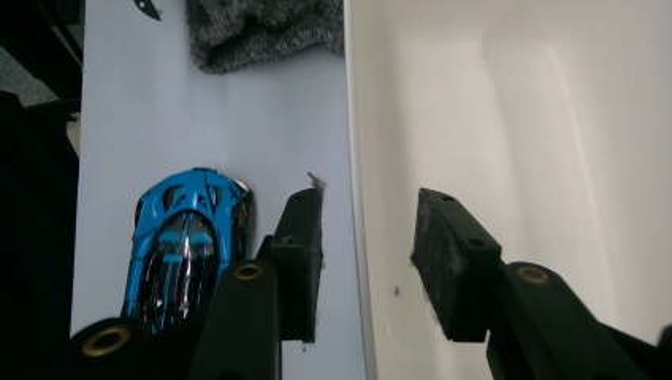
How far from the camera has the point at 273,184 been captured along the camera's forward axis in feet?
0.81

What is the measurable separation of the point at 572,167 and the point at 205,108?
0.892 ft

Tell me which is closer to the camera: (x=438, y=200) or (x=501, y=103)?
(x=438, y=200)

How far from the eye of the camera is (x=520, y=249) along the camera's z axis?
230 mm

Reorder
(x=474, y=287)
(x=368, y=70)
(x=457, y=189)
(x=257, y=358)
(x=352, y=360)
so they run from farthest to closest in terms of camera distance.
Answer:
(x=368, y=70), (x=457, y=189), (x=352, y=360), (x=474, y=287), (x=257, y=358)

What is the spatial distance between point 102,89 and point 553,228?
34.9 centimetres

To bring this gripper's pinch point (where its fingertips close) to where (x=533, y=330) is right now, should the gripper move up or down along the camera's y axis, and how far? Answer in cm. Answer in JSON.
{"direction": "down", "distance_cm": 1.7}

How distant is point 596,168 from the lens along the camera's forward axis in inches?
9.36

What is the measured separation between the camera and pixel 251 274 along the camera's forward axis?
0.233 feet

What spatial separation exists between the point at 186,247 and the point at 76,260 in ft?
0.29

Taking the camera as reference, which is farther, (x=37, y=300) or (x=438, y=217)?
(x=37, y=300)

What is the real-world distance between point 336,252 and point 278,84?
13.6cm

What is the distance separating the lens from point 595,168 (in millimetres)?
238

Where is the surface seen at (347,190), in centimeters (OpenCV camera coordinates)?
(0.9, 0.1, 24.4)

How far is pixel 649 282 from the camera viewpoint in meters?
0.22

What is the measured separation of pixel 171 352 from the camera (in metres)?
0.06

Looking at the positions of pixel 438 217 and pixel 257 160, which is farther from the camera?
pixel 257 160

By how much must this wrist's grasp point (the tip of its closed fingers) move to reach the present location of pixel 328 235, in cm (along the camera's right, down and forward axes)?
(-1.3, 2.4, 12.3)

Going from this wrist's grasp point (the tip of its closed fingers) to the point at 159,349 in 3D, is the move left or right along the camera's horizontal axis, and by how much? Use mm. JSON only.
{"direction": "left", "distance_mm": 39}

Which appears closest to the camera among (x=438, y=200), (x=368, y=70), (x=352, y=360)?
(x=438, y=200)

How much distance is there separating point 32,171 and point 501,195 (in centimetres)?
40.1

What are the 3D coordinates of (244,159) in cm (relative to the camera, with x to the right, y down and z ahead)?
(-6.6, -2.2, 25.1)

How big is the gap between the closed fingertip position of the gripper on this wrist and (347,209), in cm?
12.8

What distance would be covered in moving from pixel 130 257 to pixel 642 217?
12.73 inches

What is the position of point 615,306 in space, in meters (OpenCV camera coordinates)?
(0.180, 0.075, 0.219)

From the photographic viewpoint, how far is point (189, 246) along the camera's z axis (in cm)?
21.1

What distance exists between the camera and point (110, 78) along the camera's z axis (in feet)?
0.88
